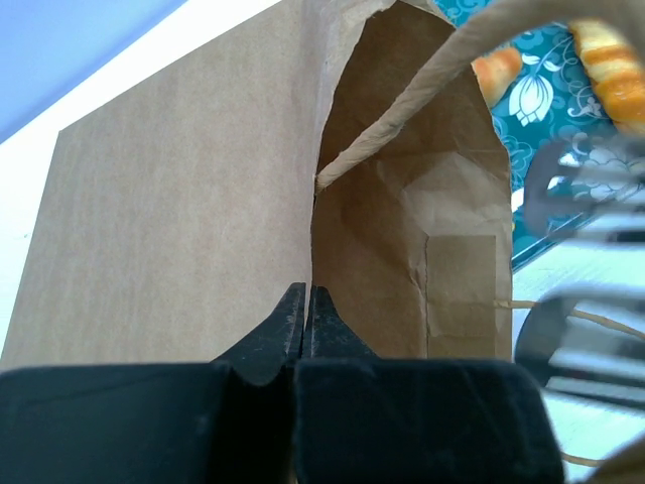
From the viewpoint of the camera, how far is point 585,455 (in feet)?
0.912

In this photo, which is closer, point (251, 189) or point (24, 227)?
point (251, 189)

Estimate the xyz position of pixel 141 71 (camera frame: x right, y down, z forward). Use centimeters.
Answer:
(-21.4, -20.5, 45.4)

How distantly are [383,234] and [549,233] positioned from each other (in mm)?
158

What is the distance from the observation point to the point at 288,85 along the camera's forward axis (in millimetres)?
163

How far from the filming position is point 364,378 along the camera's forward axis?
0.108 feet

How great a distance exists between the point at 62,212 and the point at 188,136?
0.125 meters

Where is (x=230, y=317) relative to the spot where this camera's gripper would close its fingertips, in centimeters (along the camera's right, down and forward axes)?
(-3.4, 1.3, 1.5)

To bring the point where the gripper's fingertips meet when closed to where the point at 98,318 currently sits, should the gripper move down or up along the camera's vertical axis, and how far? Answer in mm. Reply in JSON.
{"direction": "down", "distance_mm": 23}

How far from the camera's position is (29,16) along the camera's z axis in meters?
0.395

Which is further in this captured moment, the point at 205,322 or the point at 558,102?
the point at 558,102

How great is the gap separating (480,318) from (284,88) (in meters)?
0.174

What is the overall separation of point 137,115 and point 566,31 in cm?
36.6

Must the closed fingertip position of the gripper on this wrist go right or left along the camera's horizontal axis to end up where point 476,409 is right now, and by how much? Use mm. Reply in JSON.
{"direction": "right", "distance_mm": 18}

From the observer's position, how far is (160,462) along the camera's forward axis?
29mm

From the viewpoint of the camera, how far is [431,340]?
25.0 centimetres

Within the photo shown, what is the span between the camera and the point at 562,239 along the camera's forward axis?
0.313m

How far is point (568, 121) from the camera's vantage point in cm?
33.1

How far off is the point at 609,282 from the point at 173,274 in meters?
0.312

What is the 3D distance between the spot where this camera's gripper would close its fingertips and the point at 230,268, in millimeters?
40

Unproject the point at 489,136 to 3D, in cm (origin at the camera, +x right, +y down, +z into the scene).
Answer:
(8.8, -5.9, 20.9)

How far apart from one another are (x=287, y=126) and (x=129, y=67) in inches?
15.83

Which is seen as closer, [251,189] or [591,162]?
[251,189]

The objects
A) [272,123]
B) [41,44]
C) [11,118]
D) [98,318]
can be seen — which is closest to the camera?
[272,123]

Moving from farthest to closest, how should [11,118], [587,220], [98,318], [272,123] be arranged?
[11,118] > [587,220] > [98,318] > [272,123]

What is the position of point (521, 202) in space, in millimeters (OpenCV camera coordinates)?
(162, -38, 324)

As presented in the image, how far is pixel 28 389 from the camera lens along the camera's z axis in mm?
33
